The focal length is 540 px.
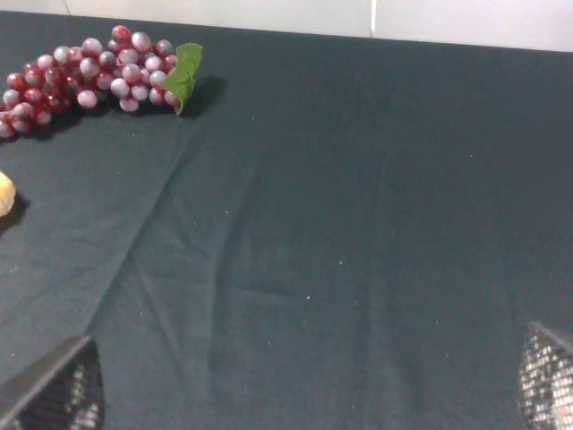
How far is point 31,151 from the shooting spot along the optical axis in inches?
22.22

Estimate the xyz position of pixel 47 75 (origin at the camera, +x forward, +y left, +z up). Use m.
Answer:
(0.581, 0.253, 0.148)

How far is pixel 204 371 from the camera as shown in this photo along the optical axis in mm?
389

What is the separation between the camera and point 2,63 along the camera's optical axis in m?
0.68

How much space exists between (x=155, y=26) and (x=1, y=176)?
31.7 centimetres

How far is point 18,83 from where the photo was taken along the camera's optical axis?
0.58 metres

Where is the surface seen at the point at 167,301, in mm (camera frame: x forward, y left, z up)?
(430, 95, -68)

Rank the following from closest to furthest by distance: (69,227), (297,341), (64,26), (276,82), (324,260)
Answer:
(297,341), (324,260), (69,227), (276,82), (64,26)

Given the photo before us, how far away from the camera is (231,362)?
0.39 metres

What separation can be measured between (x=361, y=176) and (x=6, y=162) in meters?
0.35

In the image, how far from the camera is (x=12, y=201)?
503 millimetres

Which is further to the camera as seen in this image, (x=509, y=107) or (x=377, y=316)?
(x=509, y=107)

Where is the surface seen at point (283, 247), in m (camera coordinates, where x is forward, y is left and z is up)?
(0.458, 0.004, -0.027)

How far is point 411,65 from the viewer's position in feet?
2.04

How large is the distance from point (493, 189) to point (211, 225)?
0.25 metres

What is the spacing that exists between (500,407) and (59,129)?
49.2cm

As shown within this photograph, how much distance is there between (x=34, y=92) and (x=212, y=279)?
0.31m

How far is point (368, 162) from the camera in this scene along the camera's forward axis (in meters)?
0.52

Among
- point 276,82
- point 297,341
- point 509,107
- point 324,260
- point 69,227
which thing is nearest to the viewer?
point 297,341

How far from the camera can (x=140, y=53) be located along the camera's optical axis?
1.968 ft

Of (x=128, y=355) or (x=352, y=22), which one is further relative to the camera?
(x=352, y=22)

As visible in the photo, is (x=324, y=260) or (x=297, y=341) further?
(x=324, y=260)

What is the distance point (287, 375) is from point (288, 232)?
13.0 centimetres
